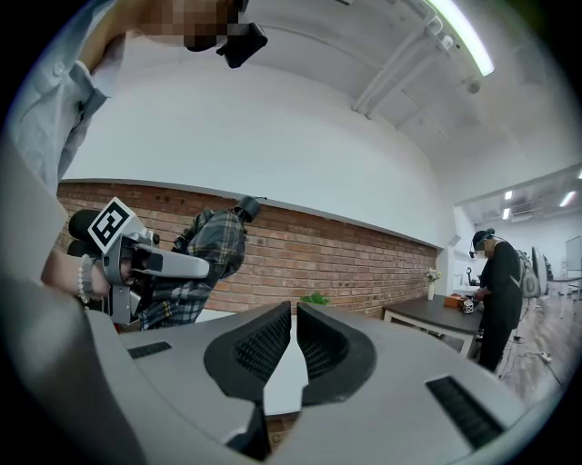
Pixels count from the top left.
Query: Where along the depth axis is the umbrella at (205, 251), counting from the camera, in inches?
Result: Approx. 6.5 in.
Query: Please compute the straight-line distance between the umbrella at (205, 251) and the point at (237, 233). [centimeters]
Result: Approx. 5.0 cm.
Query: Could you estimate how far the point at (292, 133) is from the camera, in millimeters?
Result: Approx. 902 mm.
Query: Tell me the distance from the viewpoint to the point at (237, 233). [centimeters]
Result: Approx. 19.1 cm.
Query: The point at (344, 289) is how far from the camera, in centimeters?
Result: Approx. 98.2 cm.
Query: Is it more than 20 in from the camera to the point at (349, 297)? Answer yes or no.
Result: Yes.
